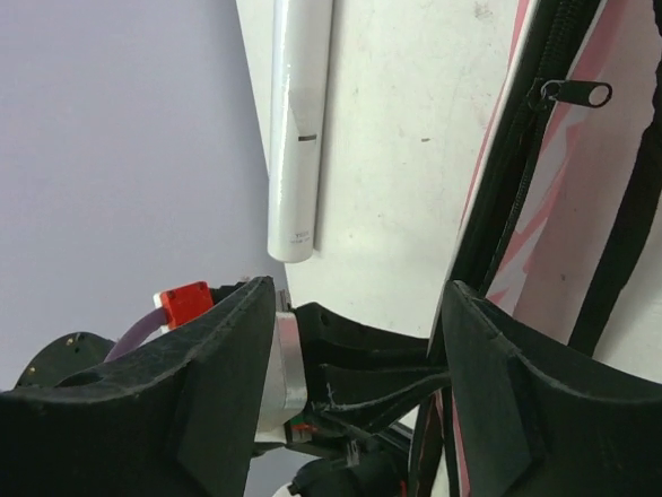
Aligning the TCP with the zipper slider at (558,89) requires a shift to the right.
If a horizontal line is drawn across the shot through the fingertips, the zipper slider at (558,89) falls above it.
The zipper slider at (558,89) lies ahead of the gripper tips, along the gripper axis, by 45 mm.
